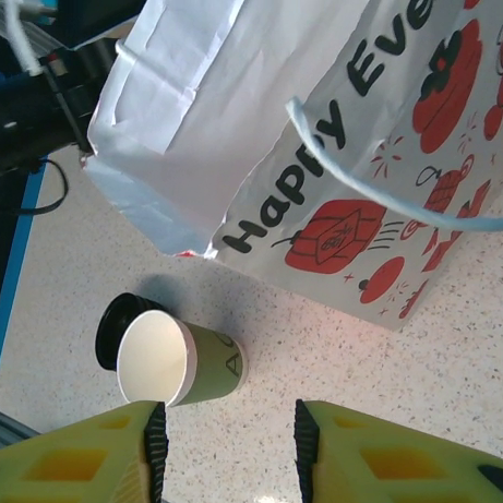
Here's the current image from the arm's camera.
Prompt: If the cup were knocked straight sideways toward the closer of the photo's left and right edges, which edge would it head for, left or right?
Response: left

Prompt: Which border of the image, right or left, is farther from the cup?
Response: right

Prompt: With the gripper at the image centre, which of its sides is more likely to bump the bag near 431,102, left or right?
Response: right

